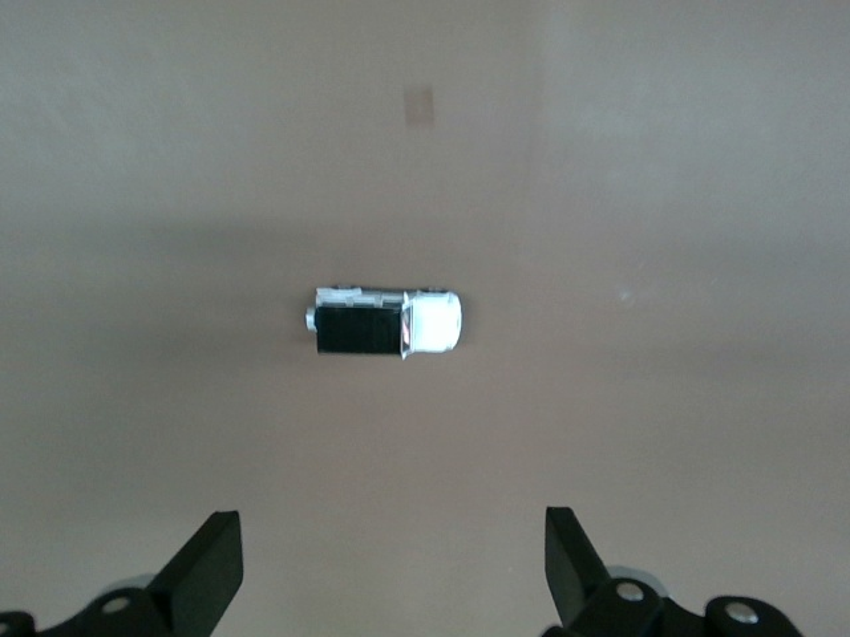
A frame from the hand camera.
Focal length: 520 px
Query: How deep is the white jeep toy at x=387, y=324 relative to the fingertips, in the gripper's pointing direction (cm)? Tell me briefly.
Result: About 26.5cm along the axis.
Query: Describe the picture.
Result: A small black and white toy vehicle sits on a plain greyish-beige surface, with two black gripper fingers at the bottom edge.
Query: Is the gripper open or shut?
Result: The gripper is open, with its fingers spread apart.
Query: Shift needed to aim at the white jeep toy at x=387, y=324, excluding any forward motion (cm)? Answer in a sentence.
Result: Shift it 2.5cm to the left and 3.9cm up.
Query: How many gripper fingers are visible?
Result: Two
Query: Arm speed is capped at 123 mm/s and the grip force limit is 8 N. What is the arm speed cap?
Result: 123 mm/s
